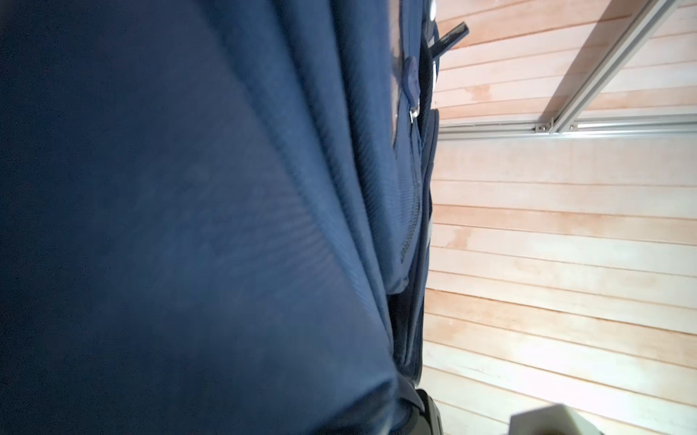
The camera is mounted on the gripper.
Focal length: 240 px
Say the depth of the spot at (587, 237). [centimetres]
62.2
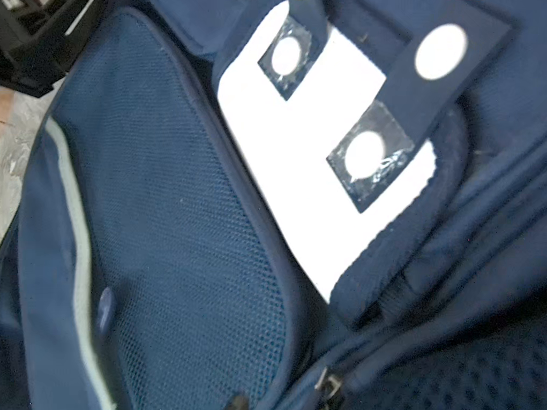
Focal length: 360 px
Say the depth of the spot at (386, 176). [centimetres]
9.4
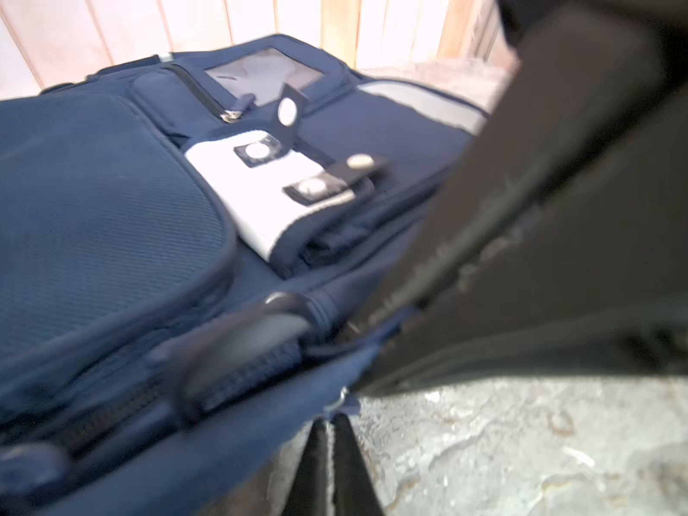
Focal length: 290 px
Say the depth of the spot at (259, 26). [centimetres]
39.8
